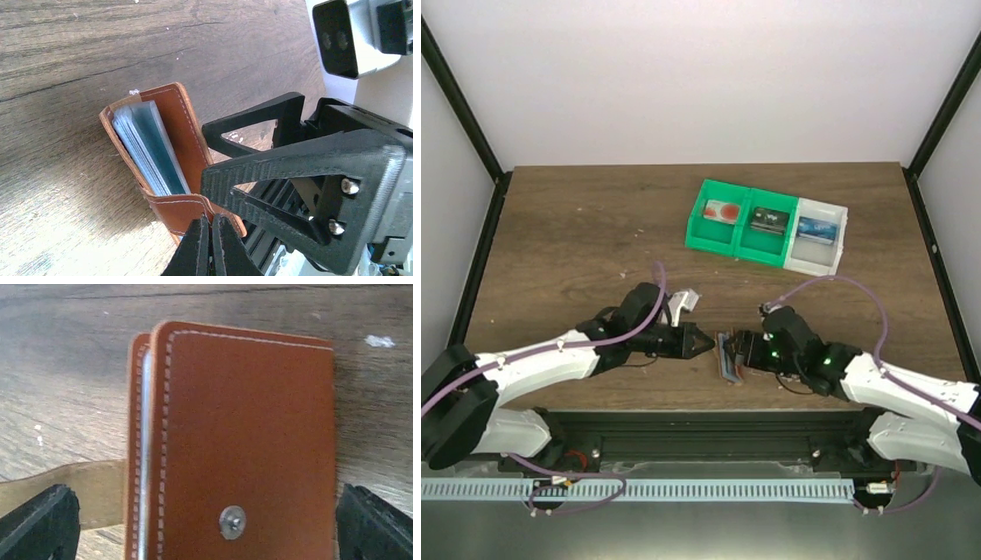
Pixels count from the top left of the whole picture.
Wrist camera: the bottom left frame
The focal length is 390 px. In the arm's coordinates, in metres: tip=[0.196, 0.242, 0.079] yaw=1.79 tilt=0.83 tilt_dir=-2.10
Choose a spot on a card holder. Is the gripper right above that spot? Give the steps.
Card holder: at (244, 438)
Where the gripper would land: (250, 494)
Offset right in the image ≈ -0.002 m
Offset up in the image ≈ 0.016 m
Image right, in the arm's axes = (cos(yaw), sin(yaw)) = (cos(1.79), sin(1.79)) = (-0.217, 0.976)
Image up, in the arm's axes = (-sin(yaw), cos(yaw)) = (-0.976, -0.217)
Move = offset right × image right + offset up × image up = -0.002 × (-0.217, 0.976) + 0.016 × (-0.976, -0.217) = (-0.015, -0.005) m
Goal = tip + move = (0.196, 0.242) + (-0.015, -0.005) = (0.181, 0.237) m
Distance to move = √((-0.015)² + (-0.005)²) = 0.016 m
Lined up (within 0.02 m)? 0.016 < 0.02, so yes
